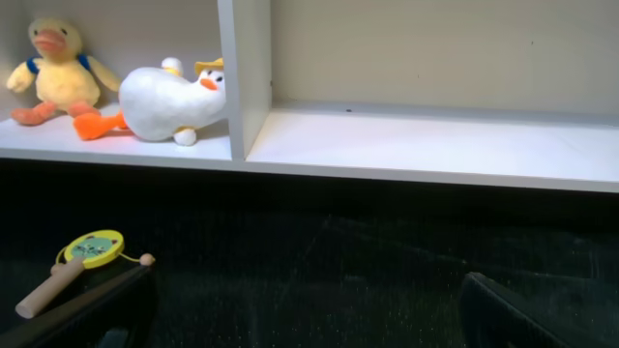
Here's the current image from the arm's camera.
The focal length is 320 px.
**how far is the yellow duck plush located at (63, 71) away from the gripper tips
Use centimetres. Round it. Tell me briefly.**
Close to 44 cm.

